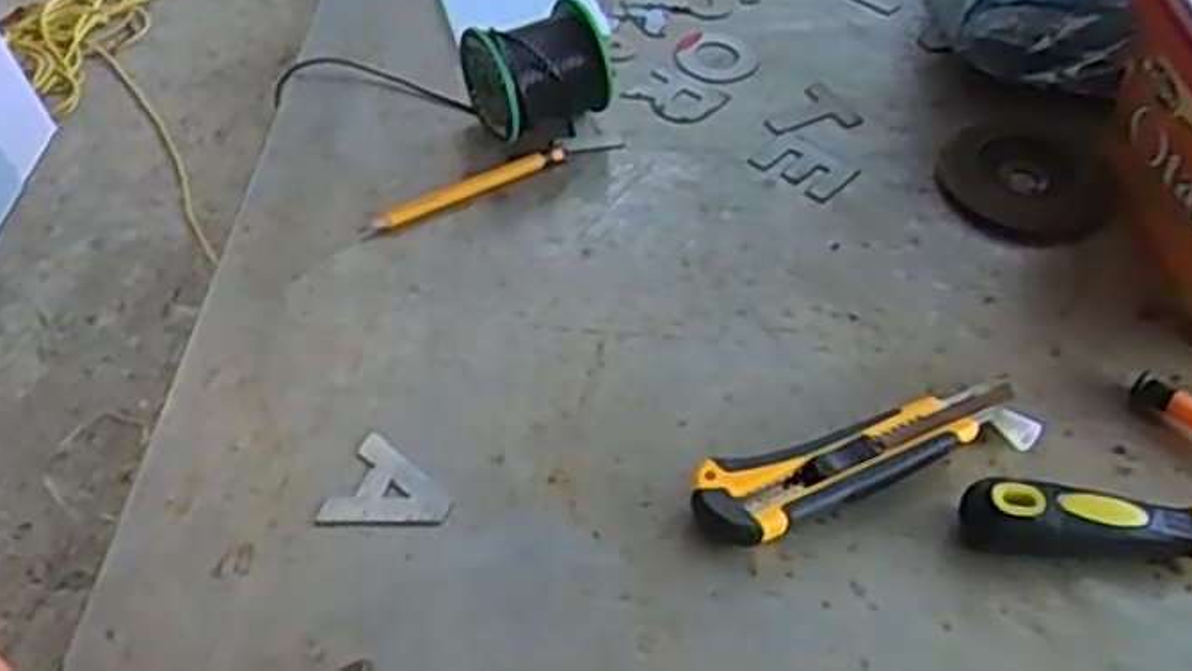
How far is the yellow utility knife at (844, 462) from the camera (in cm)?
55.2
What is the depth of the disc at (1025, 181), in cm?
70.3
